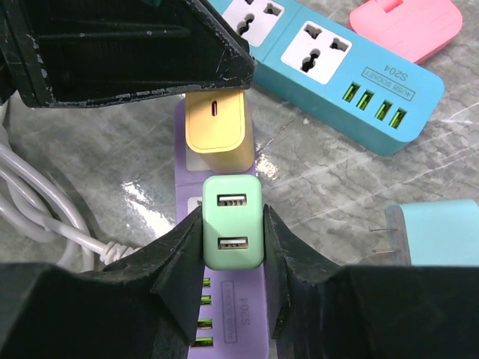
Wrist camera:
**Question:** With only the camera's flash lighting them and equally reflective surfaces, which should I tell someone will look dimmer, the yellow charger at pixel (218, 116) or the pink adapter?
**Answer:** the pink adapter

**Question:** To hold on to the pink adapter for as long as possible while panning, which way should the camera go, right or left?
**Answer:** right

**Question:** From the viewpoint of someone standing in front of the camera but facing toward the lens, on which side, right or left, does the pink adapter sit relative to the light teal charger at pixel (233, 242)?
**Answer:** left

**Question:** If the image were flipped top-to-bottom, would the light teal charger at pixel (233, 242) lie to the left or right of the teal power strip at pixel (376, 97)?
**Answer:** left

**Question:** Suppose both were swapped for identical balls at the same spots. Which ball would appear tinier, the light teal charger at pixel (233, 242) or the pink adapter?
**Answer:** the pink adapter

